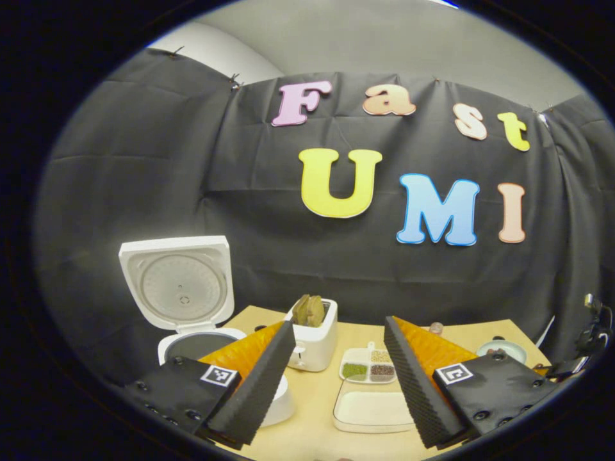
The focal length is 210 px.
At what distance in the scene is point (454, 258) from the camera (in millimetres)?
706

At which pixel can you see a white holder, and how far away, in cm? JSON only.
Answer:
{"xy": [314, 339], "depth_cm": 45.6}

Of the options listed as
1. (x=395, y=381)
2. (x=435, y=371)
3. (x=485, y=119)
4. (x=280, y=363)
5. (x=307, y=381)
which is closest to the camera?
(x=435, y=371)

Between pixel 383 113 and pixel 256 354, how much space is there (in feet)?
3.426

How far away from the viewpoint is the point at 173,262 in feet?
1.219

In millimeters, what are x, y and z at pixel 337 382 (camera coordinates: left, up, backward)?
(-65, -499, -430)

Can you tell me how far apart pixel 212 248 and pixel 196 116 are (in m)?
0.946

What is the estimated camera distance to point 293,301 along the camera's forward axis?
3.190 feet

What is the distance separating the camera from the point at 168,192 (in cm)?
80.0

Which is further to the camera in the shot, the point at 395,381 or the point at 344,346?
the point at 344,346

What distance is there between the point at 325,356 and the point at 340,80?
4.514 ft

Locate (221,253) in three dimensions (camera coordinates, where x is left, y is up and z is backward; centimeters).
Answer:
(19.8, -5.9, -43.8)

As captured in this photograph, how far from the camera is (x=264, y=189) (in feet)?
3.095

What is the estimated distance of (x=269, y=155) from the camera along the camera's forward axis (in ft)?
3.059

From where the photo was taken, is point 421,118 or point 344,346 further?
point 421,118

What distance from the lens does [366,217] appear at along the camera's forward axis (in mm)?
836

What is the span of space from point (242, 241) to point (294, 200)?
0.355 m

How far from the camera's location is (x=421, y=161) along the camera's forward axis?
2.412 feet

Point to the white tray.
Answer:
(371, 410)

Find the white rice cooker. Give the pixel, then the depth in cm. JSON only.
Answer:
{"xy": [201, 346], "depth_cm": 42.0}
